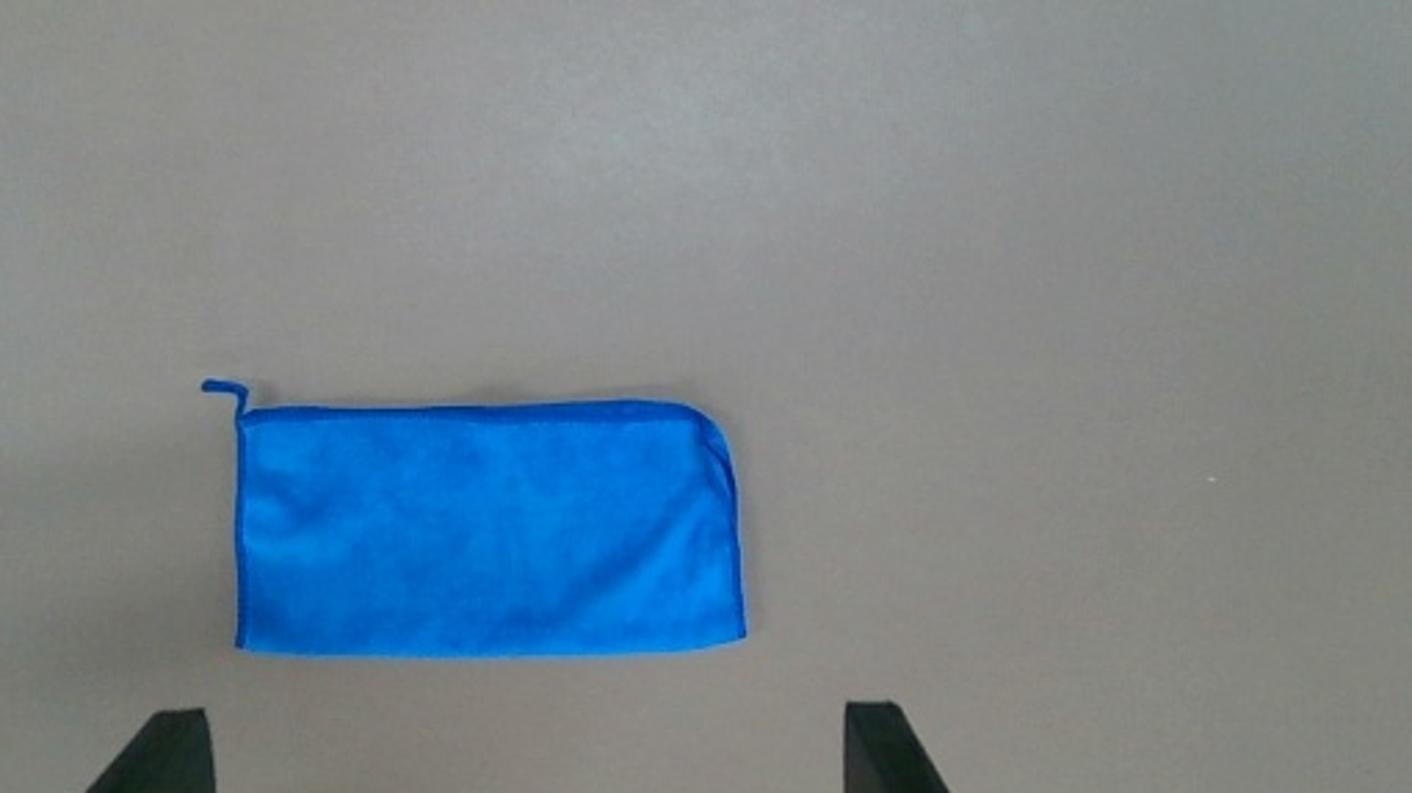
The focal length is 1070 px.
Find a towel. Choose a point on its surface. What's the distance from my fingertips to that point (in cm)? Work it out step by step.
Where the fingertips would meet: pixel (530, 725), depth ≈ 16.4 cm
Towel: pixel (487, 526), depth ≈ 63.7 cm
Ahead = object depth - fingertip depth = 63.7 - 16.4 = 47.3 cm
Right of the fingertips ≈ -5.7 cm
Down from the fingertips ≈ 5.4 cm
Total distance = √(ahead² + right² + down²) = √(47.3² + (-5.7)² + 5.4²) = 47.9 cm
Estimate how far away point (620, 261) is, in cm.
62.9
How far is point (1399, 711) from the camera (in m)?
0.678
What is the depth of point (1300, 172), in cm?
64.0
